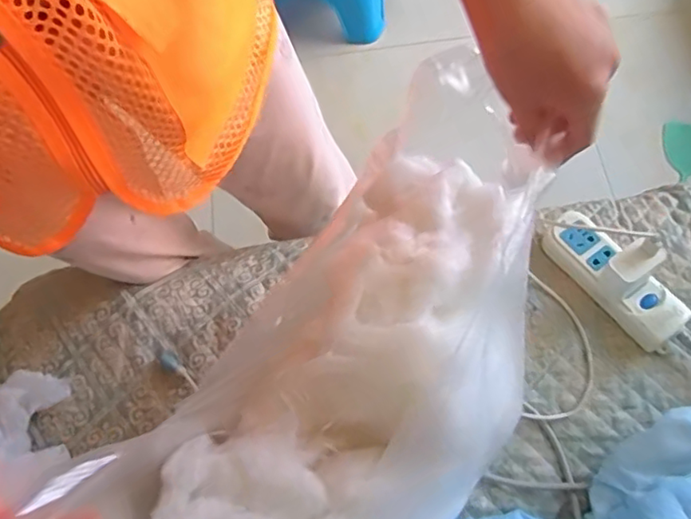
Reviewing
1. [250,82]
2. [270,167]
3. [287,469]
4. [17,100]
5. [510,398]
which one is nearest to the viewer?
[17,100]

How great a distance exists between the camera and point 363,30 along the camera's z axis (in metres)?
1.315

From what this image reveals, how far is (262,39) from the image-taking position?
0.509 metres

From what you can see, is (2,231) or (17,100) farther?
(2,231)

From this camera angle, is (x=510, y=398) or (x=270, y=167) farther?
(x=270, y=167)

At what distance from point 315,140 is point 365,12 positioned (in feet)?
2.503

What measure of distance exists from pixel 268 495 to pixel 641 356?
42.6 cm

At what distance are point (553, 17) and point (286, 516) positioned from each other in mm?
341

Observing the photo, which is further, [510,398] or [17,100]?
[510,398]

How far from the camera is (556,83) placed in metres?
0.330

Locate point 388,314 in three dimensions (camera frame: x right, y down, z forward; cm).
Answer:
(3.0, 3.7, 40.4)

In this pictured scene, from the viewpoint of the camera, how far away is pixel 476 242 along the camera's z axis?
0.438 metres

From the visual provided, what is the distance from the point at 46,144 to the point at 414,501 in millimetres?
318

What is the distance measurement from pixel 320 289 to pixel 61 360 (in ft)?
1.257

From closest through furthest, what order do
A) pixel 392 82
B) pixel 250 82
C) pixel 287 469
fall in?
pixel 287 469 < pixel 250 82 < pixel 392 82

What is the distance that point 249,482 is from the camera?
394mm

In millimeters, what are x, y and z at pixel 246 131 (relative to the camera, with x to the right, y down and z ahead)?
(-83, -108, 497)

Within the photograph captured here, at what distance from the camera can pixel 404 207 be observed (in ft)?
1.496

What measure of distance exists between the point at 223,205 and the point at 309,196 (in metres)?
0.624

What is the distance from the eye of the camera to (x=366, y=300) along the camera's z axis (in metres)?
0.407

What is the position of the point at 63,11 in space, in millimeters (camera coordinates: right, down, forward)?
(-124, -109, 260)

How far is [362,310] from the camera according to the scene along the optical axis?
404 millimetres

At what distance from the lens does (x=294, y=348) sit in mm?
437
